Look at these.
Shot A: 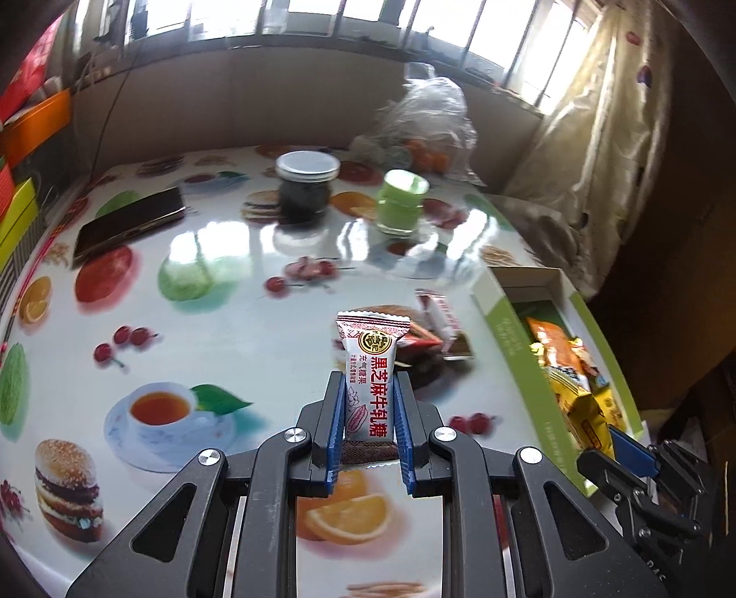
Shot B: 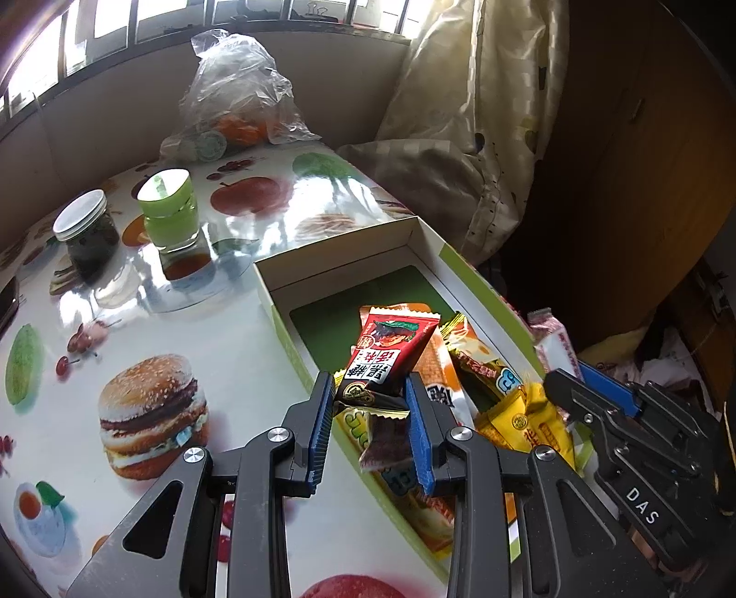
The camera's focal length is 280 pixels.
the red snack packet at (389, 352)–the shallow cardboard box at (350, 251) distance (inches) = 5
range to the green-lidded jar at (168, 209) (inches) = 7
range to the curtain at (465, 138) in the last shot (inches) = 19
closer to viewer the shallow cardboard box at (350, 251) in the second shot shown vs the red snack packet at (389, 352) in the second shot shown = red snack packet
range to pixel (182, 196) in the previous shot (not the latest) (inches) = 11
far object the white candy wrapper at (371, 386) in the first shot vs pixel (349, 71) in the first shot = pixel (349, 71) in the first shot
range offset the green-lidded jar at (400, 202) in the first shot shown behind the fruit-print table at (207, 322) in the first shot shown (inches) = 4
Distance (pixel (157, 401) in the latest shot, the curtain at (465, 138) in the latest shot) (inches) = 26
